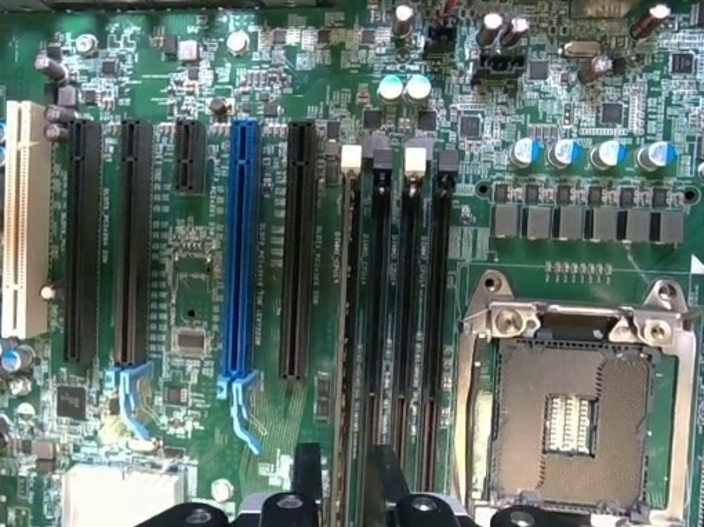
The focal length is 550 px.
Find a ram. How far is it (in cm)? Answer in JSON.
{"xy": [349, 334], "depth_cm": 19.3}
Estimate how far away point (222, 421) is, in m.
0.203
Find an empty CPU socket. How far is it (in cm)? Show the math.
Position in the image: (573, 396)
Edges: (565, 509), (578, 343)
Apparent size = √((578 - 565)² + (509 - 343)²) = 167 px
Real size ≈ 5.8 cm
Depth = focal length × real size / apparent size = 550 × 5.8 / 167 = 19.1 cm
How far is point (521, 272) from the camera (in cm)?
18.7
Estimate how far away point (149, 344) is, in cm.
20.6
